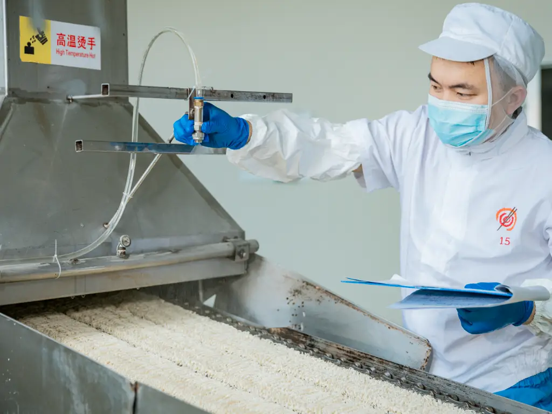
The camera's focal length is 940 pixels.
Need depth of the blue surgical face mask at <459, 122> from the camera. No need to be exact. 1.7 m
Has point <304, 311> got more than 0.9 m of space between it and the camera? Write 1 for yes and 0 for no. 1
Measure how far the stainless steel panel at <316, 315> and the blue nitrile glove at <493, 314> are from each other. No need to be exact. 0.4 m
